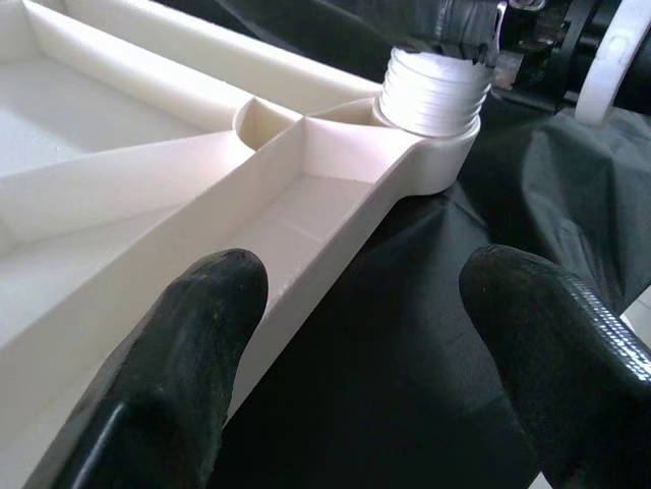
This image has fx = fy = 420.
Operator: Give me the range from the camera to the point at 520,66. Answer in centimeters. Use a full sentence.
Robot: From the lens, the point at 520,66 is about 15 centimeters away.
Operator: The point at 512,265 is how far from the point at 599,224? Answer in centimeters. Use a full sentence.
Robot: Between the point at 599,224 and the point at 512,265, the distance is 16 centimeters.
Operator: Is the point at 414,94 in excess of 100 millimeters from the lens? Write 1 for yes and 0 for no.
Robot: 1
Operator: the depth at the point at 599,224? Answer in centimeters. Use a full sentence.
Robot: The camera is separated from the point at 599,224 by 21 centimeters.
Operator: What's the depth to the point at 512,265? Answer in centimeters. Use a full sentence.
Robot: Relative to the camera, the point at 512,265 sits at a depth of 8 centimeters.
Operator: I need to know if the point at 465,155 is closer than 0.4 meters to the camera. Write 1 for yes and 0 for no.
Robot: 1
